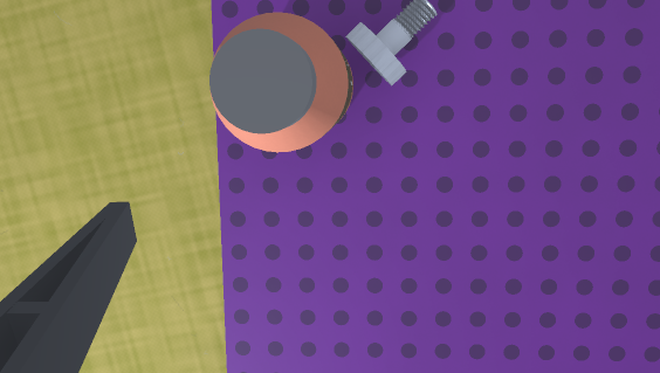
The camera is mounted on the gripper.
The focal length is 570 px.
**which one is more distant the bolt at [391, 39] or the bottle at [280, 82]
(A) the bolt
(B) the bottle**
A

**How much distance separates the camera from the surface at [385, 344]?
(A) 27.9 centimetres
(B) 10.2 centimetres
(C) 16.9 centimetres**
A

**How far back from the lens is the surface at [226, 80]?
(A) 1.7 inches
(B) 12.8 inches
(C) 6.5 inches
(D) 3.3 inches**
C

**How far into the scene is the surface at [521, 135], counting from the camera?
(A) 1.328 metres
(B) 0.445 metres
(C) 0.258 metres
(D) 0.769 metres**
C

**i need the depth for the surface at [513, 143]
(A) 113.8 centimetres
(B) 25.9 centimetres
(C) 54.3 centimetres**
B

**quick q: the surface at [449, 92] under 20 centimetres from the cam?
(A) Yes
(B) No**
B

